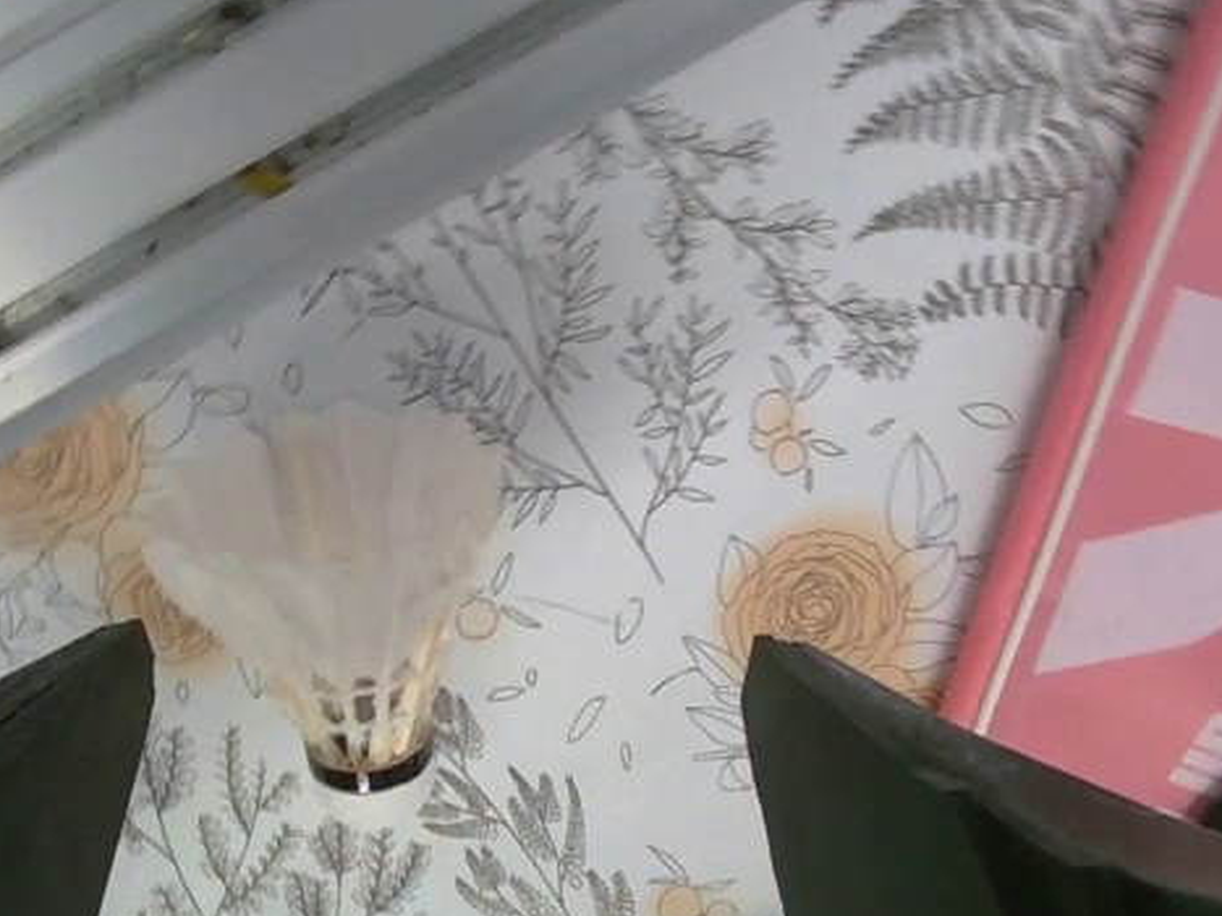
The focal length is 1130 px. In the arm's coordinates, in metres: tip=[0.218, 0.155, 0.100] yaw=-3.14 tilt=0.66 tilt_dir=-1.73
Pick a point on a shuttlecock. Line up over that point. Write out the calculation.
Shuttlecock: at (320, 522)
Spot straight below the gripper: (417, 582)
Offset right in the picture ~ -0.016 m
Offset up in the picture ~ 0.000 m
Picture right, in the arm's axes = (cos(yaw), sin(yaw)) = (cos(-3.14), sin(-3.14)) = (-1.000, -0.002)
Picture up, in the arm's axes = (-sin(yaw), cos(yaw)) = (0.002, -1.000)
Move = offset right * picture right + offset up * picture up = -0.016 * (-1.000, -0.002) + 0.000 * (0.002, -1.000) = (0.016, 0.000) m
Target = tip + move = (0.218, 0.155) + (0.016, 0.000) = (0.234, 0.155) m
Length of the move = sqrt(0.016**2 + 0.000**2) = 0.016 m
Lined up already (within 0.02 m)? 0.016 < 0.02, so yes
